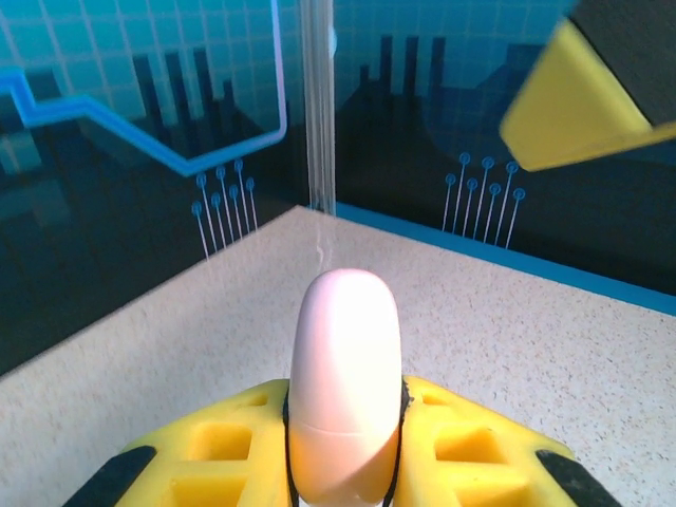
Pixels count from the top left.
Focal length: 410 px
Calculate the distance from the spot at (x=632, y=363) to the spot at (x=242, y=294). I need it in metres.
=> 0.48 metres
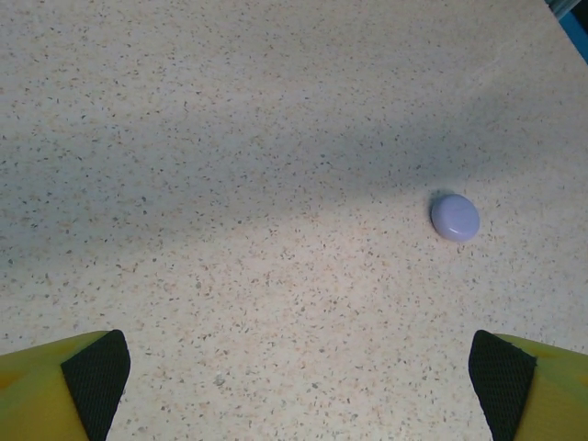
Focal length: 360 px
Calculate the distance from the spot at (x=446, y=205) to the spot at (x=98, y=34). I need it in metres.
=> 0.37 metres
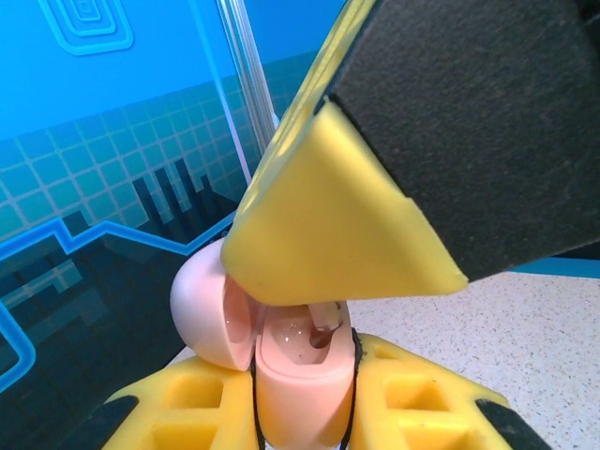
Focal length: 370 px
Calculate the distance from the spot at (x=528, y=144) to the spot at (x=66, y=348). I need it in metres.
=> 0.58 metres
